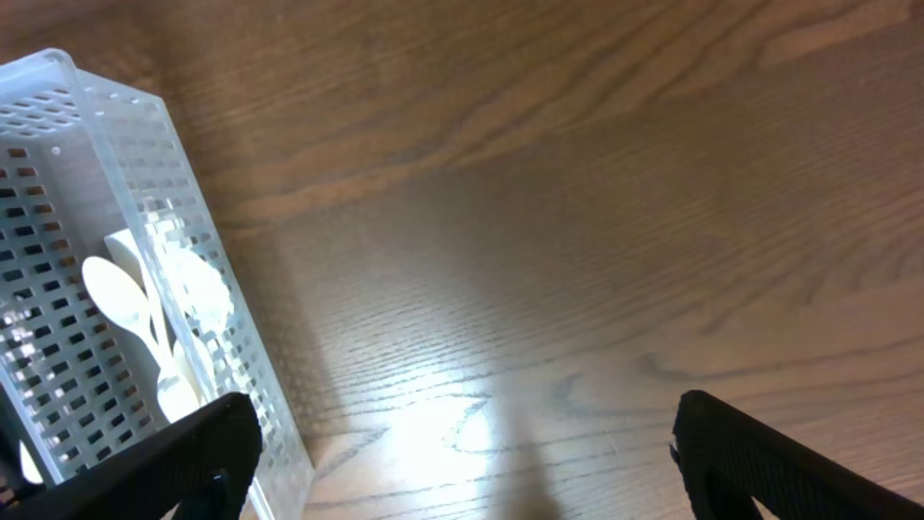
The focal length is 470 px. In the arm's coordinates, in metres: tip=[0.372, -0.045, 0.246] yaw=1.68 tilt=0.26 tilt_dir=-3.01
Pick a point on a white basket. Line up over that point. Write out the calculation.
White basket: at (59, 127)
Spot straight below the gripper: (462, 248)
Offset right in the image ≈ -0.286 m
Offset up in the image ≈ 0.086 m
Image right, in the arm's axes = (cos(yaw), sin(yaw)) = (cos(1.68), sin(1.68)) = (-0.109, 0.994)
Image up, in the arm's axes = (-sin(yaw), cos(yaw)) = (-0.994, -0.109)
Move = offset right * image right + offset up * image up = -0.286 * (-0.109, 0.994) + 0.086 * (-0.994, -0.109) = (-0.054, -0.294) m
New position = tip + move = (0.372, -0.045) + (-0.054, -0.294) = (0.318, -0.339) m
Length of the move = sqrt((-0.054)^2 + (-0.294)^2) = 0.299 m
Already lined up (within 0.02 m)? 0.299 >= 0.02, so no
